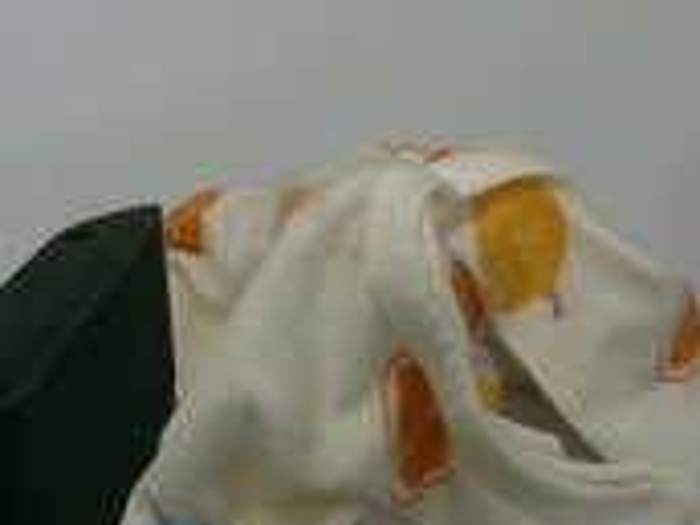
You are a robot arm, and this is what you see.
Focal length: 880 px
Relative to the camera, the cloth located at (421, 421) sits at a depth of 169 millimeters.
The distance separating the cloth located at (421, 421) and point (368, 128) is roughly 132 millimeters.
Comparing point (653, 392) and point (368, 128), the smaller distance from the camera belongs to point (653, 392).
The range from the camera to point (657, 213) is 273 millimeters.
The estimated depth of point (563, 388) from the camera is 193 millimeters.
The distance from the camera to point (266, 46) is 293 millimeters.
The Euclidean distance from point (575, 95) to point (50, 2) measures 180 millimeters.
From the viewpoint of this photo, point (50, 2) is 291 millimeters away.
